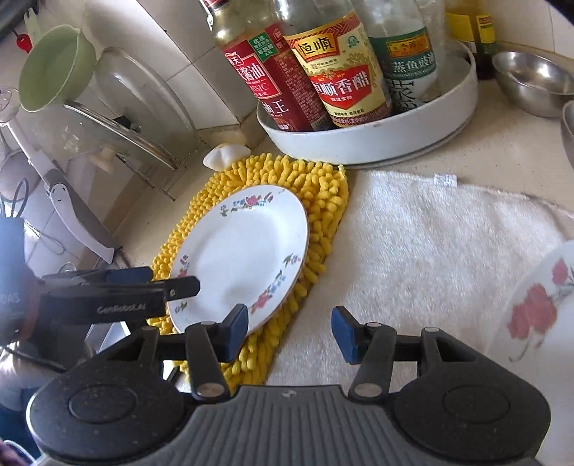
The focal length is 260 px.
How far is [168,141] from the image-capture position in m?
0.40

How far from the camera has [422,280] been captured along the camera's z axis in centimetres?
17.0

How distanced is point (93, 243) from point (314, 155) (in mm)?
436

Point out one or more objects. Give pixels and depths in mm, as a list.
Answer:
- white towel (441, 247): 176 mm

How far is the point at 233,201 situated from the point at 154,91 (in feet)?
0.72

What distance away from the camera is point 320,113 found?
0.24 meters

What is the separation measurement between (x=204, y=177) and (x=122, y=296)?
0.31m

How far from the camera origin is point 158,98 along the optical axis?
0.32 m

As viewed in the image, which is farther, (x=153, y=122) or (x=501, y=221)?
(x=153, y=122)

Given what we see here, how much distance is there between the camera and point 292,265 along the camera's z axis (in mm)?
205

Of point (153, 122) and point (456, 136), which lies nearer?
point (456, 136)

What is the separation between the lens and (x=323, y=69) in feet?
0.57

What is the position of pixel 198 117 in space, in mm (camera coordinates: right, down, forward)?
(-153, -230, 410)

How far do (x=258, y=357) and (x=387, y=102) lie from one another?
24.3 centimetres

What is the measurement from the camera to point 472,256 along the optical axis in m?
0.16

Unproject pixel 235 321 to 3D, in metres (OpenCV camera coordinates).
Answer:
(-0.023, 0.032, 0.115)

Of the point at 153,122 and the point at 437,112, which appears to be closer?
the point at 437,112

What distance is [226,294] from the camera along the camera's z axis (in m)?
0.24
